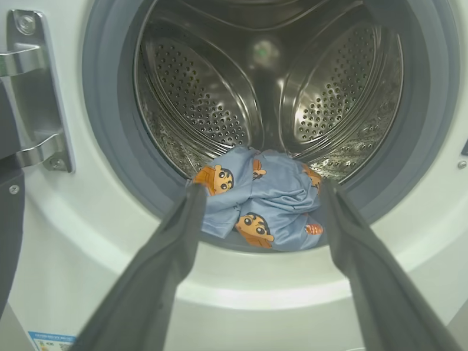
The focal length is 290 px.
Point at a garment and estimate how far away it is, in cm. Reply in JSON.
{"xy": [261, 186], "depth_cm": 31.2}
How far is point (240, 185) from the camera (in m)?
0.320
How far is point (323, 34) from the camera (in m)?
0.554
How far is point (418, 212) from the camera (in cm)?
32.8
